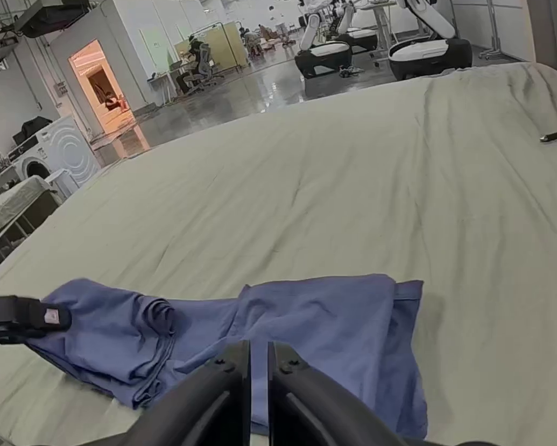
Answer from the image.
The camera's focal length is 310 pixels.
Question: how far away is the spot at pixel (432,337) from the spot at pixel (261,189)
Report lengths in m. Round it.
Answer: 0.41 metres

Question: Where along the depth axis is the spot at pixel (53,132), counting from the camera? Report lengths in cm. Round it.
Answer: 221 centimetres

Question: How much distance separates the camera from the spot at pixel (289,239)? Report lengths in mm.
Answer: 432 millimetres

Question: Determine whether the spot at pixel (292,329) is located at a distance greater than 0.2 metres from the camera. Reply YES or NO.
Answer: YES

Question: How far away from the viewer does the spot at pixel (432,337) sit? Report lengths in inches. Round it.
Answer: 10 inches

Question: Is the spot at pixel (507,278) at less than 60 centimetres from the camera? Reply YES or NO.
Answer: YES

